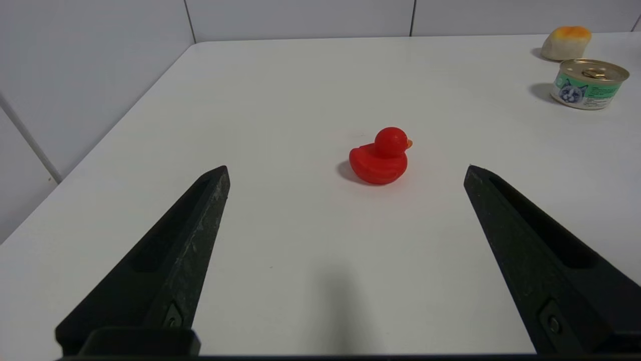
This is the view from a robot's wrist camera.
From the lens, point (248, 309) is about 22 cm away.
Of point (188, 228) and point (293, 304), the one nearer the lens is point (188, 228).
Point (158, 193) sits 31 cm from the camera.
